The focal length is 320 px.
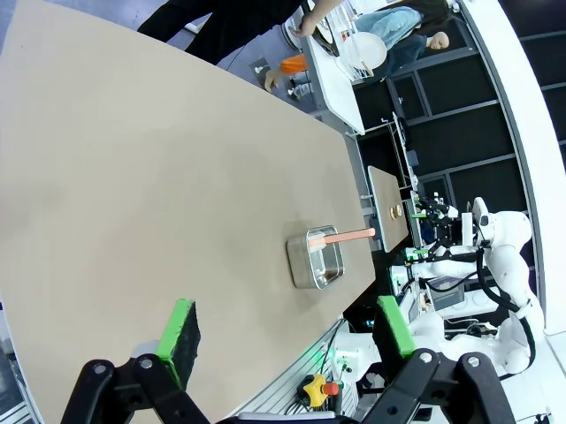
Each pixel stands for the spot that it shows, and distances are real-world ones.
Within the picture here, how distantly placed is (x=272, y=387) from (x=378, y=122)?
438.0 cm

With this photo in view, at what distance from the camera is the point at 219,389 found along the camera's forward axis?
1.342 ft

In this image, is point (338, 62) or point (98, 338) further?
point (338, 62)

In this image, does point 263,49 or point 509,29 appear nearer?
point 263,49

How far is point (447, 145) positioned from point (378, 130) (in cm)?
103.2

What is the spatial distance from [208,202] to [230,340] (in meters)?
0.213

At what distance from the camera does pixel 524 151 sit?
10.166 feet

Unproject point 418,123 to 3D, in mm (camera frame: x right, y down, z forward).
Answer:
(1901, -1313, 4091)

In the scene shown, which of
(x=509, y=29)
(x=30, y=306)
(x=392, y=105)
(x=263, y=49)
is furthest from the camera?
(x=392, y=105)

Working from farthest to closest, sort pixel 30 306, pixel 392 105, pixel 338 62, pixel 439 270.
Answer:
pixel 392 105
pixel 439 270
pixel 338 62
pixel 30 306

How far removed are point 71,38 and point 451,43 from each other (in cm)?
472.6

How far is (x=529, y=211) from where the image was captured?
3261 mm

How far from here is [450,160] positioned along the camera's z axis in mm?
3930

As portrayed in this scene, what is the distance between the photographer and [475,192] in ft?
12.445

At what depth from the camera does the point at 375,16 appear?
170.4cm

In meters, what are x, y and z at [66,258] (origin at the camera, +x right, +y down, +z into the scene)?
(-0.219, 0.042, 0.273)

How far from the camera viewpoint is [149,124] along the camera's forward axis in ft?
1.334

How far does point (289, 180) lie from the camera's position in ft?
2.420

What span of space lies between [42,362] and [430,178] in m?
4.569

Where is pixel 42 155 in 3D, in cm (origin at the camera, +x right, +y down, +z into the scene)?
(-25.1, -6.5, 26.5)

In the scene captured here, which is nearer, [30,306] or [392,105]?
[30,306]

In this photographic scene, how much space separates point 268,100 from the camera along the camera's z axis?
2.408 ft

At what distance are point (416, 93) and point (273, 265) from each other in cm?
435.3
